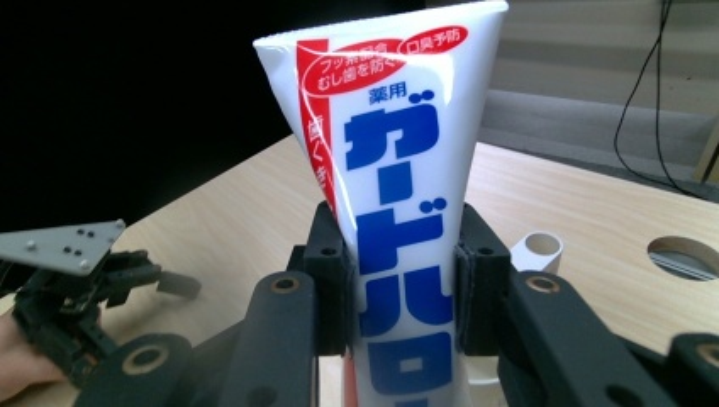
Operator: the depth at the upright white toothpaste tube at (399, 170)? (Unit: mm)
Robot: Approximately 77 mm.
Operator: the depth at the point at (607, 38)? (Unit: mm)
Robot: Approximately 1168 mm.
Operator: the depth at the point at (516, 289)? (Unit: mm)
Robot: Approximately 69 mm.
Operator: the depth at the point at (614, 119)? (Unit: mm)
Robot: Approximately 1317 mm.
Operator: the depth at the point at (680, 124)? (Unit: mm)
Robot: Approximately 1180 mm.
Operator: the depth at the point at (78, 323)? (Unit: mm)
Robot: Approximately 291 mm.
